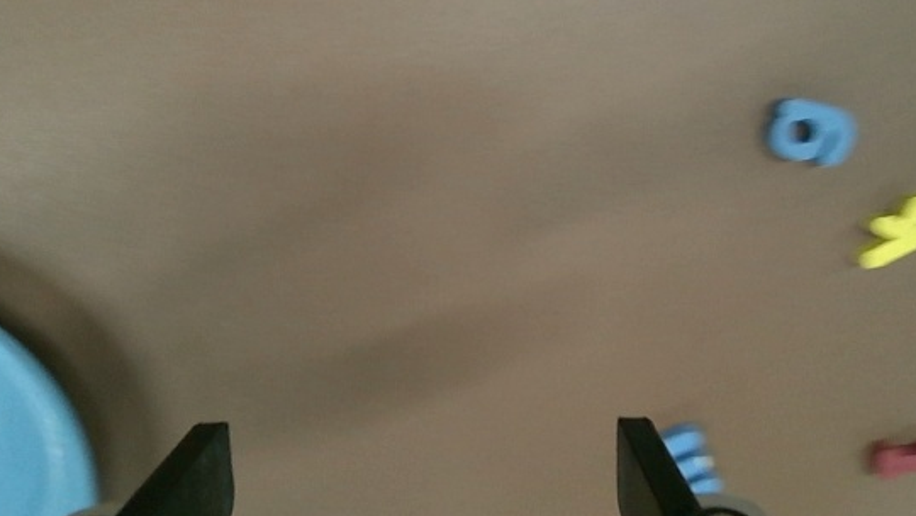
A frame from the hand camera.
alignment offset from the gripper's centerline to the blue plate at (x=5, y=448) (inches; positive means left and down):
[+7, +2]
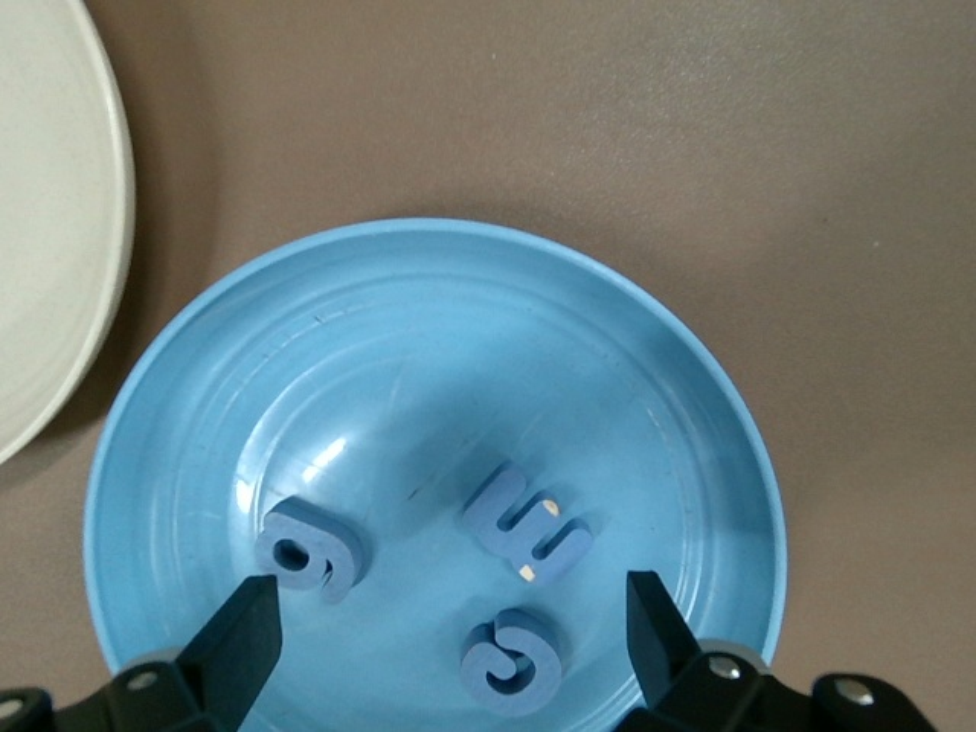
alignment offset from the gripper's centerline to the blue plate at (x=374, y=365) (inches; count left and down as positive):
[+1, -2]
